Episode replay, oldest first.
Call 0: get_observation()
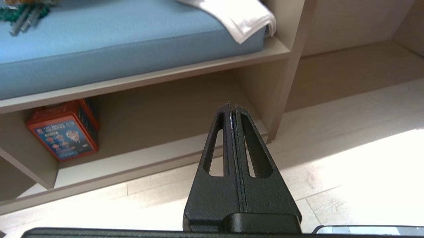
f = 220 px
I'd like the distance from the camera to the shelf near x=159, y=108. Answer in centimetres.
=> 92.7
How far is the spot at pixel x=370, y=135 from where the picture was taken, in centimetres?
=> 91.7
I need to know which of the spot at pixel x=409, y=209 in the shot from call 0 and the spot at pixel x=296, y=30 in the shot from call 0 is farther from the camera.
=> spot at pixel x=409, y=209 in the shot from call 0
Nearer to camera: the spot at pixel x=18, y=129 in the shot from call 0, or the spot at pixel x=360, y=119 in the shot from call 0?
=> spot at pixel x=18, y=129 in the shot from call 0
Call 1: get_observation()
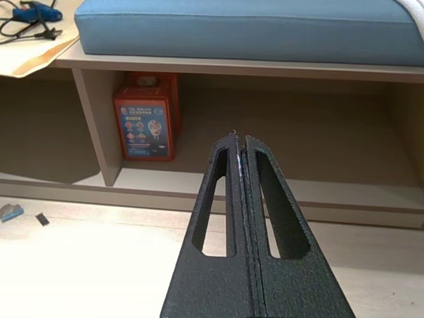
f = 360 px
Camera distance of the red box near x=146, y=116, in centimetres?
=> 89.0
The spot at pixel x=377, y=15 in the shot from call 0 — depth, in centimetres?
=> 125.5
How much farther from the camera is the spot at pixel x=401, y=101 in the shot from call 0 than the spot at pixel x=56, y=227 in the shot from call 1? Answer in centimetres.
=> 14.2
